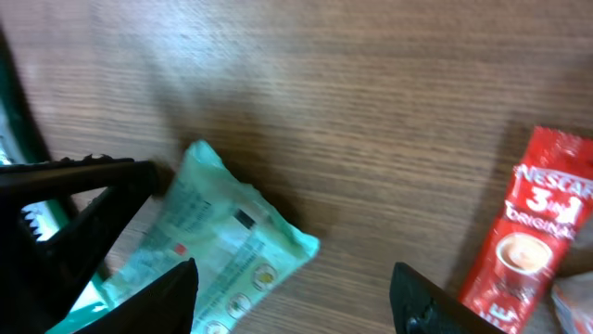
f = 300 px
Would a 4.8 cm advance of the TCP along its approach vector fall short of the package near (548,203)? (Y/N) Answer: N
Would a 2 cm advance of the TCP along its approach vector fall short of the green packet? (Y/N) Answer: Y
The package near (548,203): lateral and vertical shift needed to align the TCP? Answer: Move 10.2 cm right and 0.8 cm up to align with the package near (548,203).
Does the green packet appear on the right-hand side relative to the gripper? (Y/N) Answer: N
